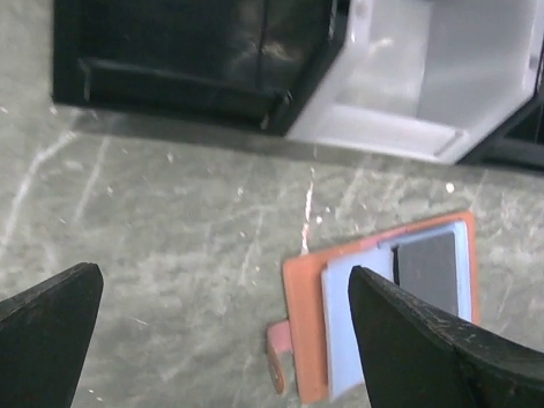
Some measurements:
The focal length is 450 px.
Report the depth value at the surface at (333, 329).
About 296 mm from the camera.
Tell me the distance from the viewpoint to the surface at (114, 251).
I'd say 249 mm.
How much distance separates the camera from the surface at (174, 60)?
Maybe 249 mm.
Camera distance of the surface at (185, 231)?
About 265 mm.
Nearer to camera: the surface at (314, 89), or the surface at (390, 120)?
The surface at (314, 89), I think.
